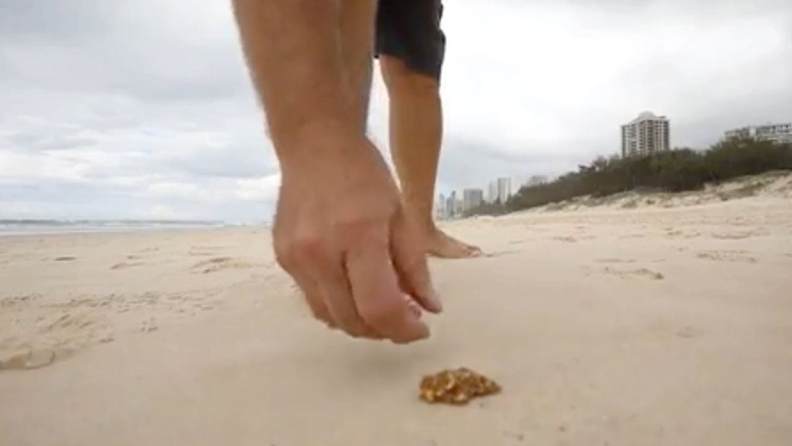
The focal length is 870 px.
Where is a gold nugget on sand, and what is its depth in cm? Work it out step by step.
Location: (456, 386)
Opposite edges: (419, 388), (500, 386)
Apparent span = sqrt((500 - 419)**2 + (388 - 386)**2) = 81 px
Physical span ~ 6.3 cm
Depth = focal length * physical span / apparent span = 870 * 6.3 / 81 = 67.7 cm
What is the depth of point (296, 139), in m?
0.614
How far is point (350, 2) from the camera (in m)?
0.736
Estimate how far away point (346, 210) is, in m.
0.581
